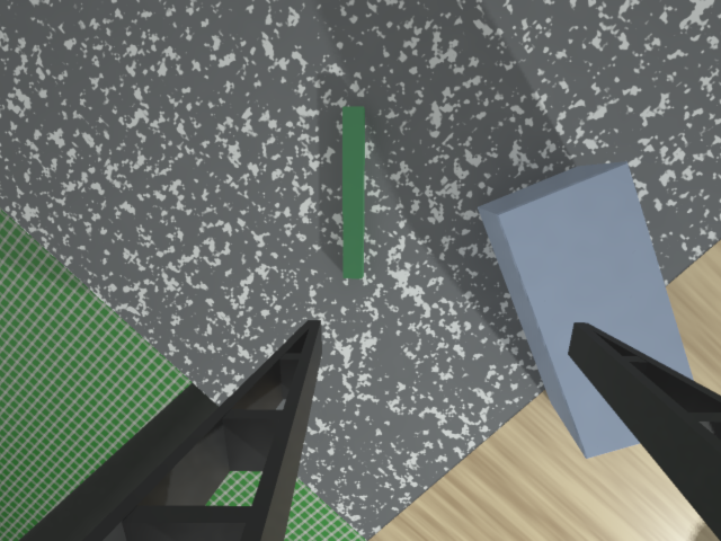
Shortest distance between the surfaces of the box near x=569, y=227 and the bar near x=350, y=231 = 69 mm
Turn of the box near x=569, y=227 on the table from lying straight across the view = 66°
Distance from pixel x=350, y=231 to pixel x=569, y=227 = 121 mm
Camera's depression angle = 76°
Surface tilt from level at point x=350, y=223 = 0°
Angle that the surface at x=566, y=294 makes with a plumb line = 90°
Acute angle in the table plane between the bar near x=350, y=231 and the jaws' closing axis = 90°
